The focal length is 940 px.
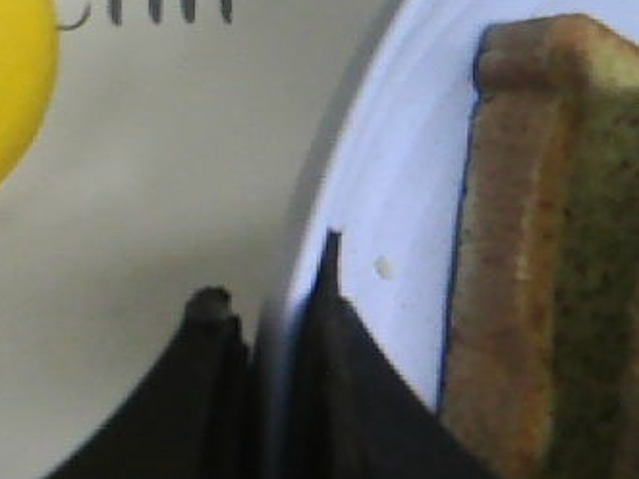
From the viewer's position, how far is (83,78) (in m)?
0.231

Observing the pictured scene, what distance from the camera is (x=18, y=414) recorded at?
204 millimetres

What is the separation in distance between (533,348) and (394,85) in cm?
4.9

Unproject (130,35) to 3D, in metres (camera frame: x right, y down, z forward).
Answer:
(-0.049, -0.053, 0.242)

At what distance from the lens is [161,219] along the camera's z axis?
234mm

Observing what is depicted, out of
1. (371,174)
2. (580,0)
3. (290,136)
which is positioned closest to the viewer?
(371,174)

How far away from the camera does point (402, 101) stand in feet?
0.531

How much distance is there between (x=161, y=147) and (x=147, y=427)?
15.9 cm

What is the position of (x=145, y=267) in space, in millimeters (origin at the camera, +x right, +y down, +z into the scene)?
(-42, 7, 229)

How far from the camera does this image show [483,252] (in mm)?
169

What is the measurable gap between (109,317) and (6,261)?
0.027 metres

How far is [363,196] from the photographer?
159 millimetres

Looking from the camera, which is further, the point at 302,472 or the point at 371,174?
the point at 371,174

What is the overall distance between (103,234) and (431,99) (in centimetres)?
9.5

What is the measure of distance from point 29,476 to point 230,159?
0.093m

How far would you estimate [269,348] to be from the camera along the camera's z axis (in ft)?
0.381

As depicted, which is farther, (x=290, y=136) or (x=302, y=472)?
(x=290, y=136)

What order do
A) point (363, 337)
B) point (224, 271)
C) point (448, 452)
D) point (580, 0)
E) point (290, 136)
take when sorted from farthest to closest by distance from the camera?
point (290, 136) > point (224, 271) > point (580, 0) > point (363, 337) > point (448, 452)

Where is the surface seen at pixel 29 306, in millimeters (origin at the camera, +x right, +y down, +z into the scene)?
(-64, 15, 211)

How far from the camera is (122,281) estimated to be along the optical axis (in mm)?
225

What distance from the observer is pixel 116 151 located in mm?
232

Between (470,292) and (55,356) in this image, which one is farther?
(55,356)

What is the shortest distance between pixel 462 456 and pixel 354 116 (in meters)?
0.047
